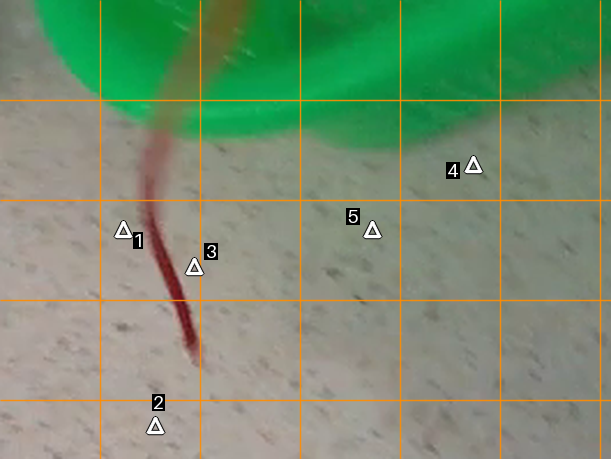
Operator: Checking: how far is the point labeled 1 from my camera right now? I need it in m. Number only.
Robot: 0.301
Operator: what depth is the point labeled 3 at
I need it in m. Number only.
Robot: 0.287
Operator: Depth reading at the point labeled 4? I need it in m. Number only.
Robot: 0.269
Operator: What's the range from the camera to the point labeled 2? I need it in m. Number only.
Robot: 0.271
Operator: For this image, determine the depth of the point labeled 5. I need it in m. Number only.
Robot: 0.272
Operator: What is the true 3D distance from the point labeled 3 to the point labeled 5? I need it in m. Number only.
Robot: 0.057
